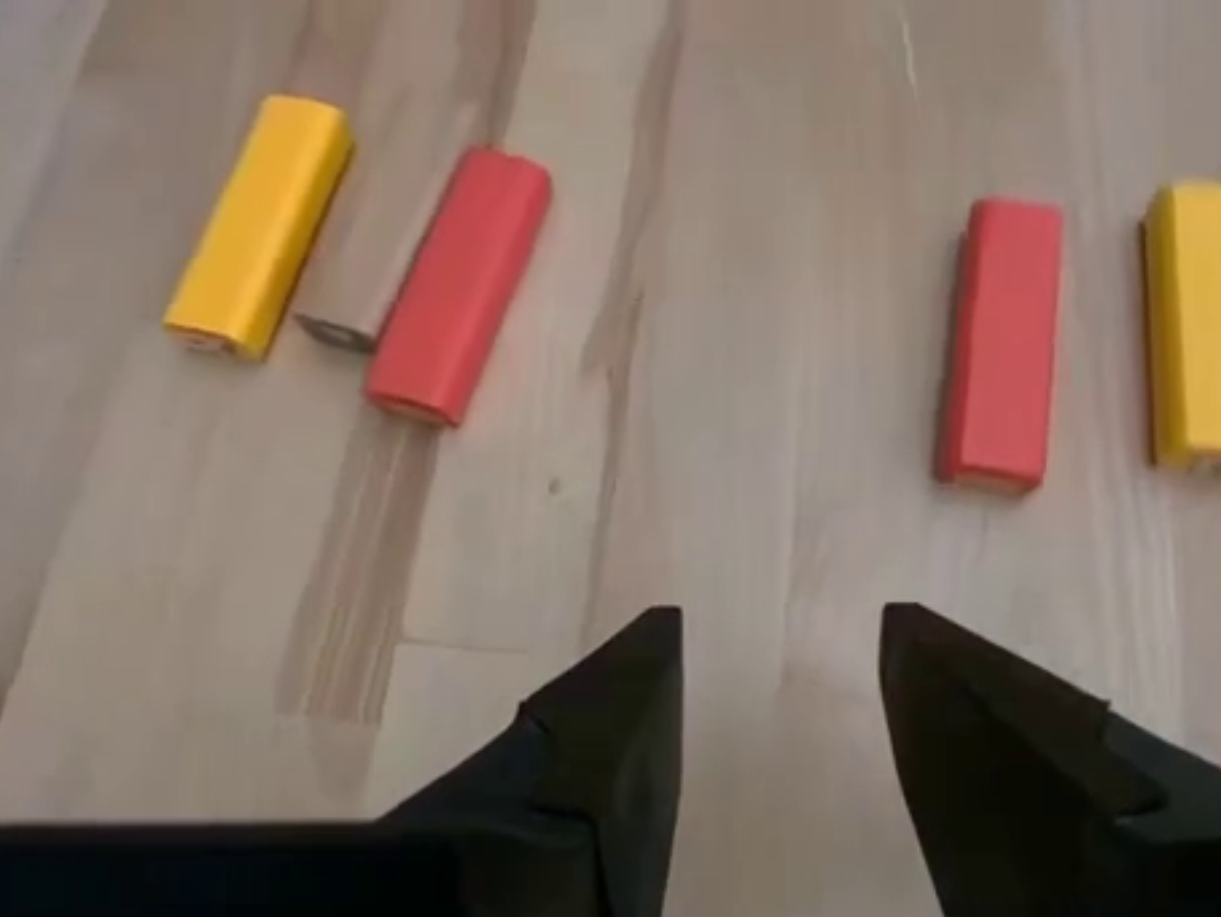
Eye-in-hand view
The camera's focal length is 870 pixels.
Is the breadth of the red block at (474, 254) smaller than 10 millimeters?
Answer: no
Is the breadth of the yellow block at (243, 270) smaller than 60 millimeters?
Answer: yes
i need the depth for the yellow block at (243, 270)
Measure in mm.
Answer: around 230 millimeters
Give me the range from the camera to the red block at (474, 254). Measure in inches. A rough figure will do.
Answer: around 9 inches
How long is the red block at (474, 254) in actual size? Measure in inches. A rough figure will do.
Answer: around 3 inches
